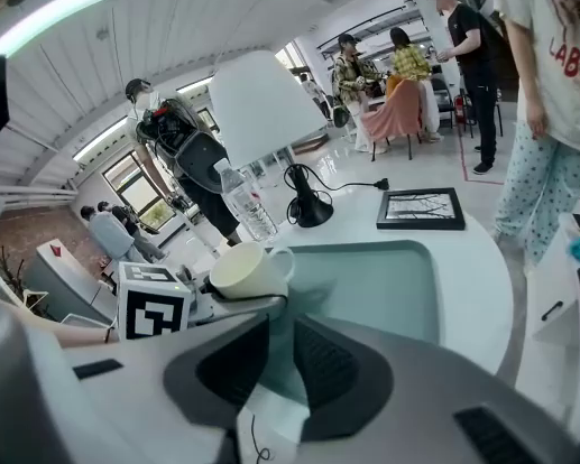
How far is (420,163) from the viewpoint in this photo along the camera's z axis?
59.59 inches

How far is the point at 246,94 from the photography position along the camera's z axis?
0.717ft

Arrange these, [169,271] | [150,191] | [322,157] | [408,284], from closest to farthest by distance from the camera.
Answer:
1. [169,271]
2. [408,284]
3. [322,157]
4. [150,191]

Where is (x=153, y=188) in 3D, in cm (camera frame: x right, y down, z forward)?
(-352.2, -112.4, 352.9)

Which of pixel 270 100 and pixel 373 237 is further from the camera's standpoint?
pixel 373 237

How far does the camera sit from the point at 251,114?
0.232 metres

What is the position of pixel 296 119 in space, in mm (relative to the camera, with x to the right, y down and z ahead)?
(13, -178, 239)

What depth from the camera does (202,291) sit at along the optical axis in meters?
0.209

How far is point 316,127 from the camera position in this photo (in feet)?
0.828

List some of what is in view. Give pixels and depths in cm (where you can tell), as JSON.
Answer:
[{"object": "tray", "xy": [386, 281], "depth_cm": 21.9}, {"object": "cup", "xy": [246, 269]}]

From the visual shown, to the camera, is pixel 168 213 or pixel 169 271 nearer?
pixel 169 271

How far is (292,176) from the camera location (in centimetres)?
37.4

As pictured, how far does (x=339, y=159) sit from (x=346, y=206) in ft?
8.004

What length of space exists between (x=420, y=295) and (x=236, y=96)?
0.393 metres

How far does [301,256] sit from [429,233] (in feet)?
0.770

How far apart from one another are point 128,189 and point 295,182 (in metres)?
4.988

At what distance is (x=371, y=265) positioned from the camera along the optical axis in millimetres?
252

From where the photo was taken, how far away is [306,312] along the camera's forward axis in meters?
0.236
